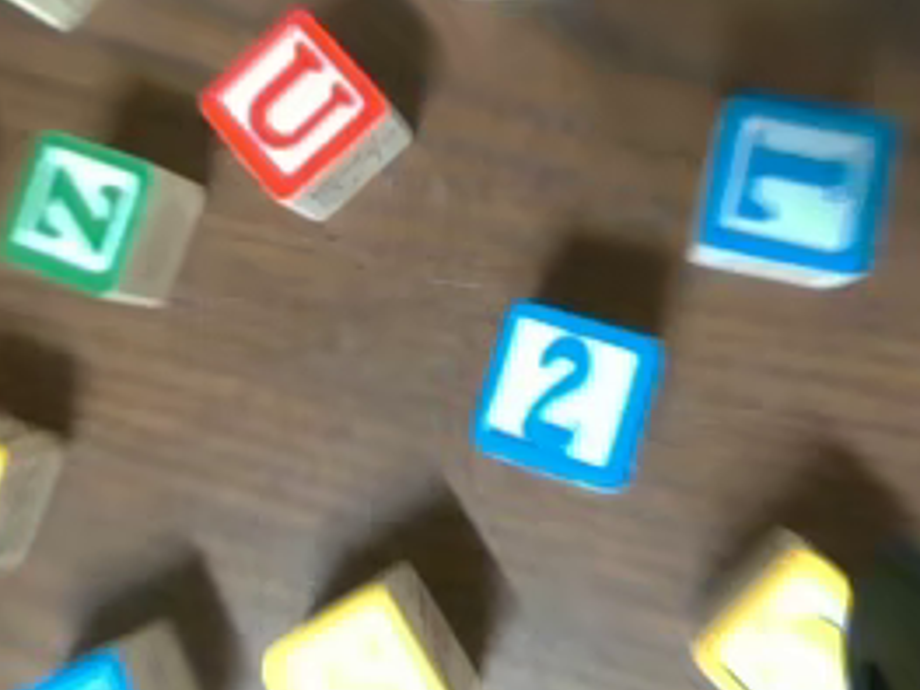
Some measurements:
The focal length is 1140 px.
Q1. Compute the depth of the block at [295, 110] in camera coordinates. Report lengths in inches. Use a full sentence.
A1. Looking through the camera, the block at [295, 110] is about 9.2 in away.

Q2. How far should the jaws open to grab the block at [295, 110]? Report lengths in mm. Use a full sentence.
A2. The block at [295, 110] is roughly 37 mm across.

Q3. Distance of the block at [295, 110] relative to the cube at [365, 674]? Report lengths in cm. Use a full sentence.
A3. The block at [295, 110] lies at a distance from the cube at [365, 674] of about 11.2 cm.

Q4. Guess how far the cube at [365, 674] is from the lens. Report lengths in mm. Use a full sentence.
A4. The camera sees the cube at [365, 674] at a depth of 218 mm.

